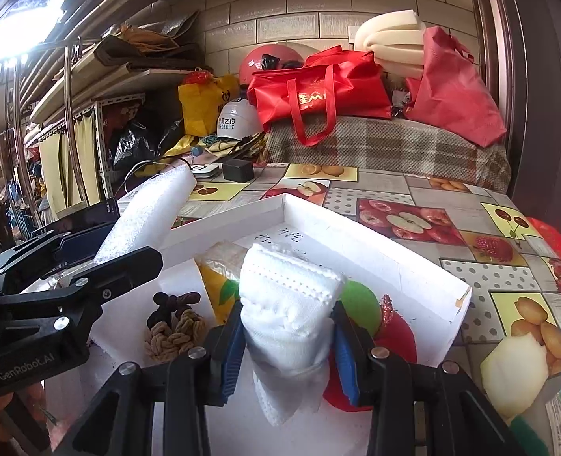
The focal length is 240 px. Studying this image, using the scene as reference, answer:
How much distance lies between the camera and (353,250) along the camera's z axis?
24.5 centimetres

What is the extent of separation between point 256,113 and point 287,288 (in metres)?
0.818

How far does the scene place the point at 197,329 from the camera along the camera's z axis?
15.4cm

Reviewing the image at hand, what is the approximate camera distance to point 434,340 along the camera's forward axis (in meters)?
0.150

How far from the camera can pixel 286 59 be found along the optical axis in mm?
685

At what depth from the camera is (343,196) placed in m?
0.409

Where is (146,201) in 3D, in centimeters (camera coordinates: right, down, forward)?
(-8.6, -1.8, 14.0)

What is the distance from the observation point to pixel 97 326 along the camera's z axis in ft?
0.398

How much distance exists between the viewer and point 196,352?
0.250 ft

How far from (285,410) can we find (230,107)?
0.911m

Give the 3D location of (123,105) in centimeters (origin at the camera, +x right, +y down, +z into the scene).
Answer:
(-74.1, -58.9, 86.9)

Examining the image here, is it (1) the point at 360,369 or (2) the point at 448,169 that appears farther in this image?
(2) the point at 448,169

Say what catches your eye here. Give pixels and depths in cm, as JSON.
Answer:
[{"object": "yellow packet", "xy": [216, 288], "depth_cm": 13.4}, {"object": "tray", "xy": [369, 245], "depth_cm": 22.7}, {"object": "red apple plush", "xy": [394, 339], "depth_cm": 11.4}]

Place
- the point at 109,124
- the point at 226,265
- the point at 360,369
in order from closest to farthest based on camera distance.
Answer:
the point at 360,369 → the point at 226,265 → the point at 109,124

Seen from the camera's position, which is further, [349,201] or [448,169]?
[448,169]

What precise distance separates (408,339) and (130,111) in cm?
129.7

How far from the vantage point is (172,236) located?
24.6 centimetres

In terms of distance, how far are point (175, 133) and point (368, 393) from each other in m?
1.017
